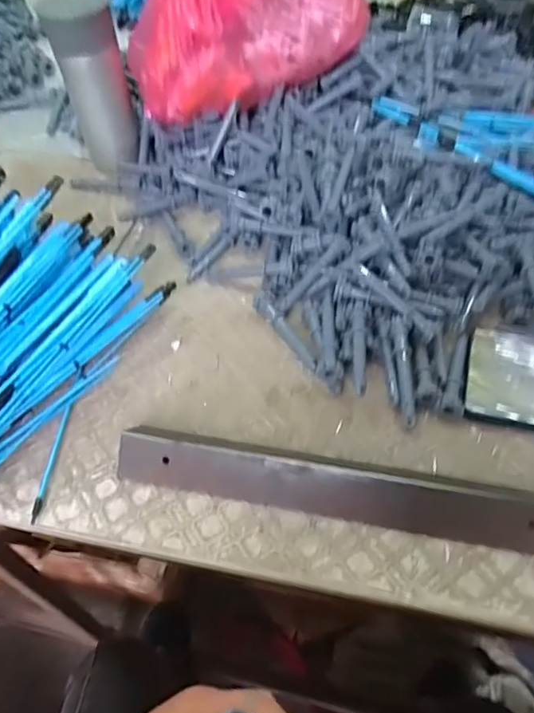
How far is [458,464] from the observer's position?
0.390m

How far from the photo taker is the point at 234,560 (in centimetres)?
35.3

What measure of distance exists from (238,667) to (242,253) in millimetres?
797

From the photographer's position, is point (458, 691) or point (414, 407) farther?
point (458, 691)

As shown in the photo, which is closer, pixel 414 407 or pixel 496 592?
pixel 496 592

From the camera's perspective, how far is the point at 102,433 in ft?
1.411

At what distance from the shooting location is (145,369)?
18.58 inches

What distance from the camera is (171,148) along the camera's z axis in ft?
2.129

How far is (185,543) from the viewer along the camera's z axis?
0.364 meters

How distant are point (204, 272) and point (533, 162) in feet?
1.128

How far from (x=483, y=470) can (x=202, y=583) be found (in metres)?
0.790

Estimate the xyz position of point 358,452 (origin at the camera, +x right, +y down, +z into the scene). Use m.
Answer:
(0.070, 0.075, 0.405)

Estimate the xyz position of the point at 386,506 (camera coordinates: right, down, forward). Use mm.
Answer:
(83, 104, 361)

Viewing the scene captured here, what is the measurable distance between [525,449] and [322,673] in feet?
2.407

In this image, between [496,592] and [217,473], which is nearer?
[496,592]

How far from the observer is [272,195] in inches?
21.70

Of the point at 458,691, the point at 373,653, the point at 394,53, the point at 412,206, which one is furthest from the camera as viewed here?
the point at 373,653

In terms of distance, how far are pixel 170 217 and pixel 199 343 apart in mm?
185

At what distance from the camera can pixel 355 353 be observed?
43.6cm

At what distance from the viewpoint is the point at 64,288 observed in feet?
1.516

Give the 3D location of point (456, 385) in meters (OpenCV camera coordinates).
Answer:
(0.151, 0.024, 0.422)

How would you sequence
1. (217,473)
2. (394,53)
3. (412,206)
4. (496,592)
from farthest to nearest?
(394,53), (412,206), (217,473), (496,592)
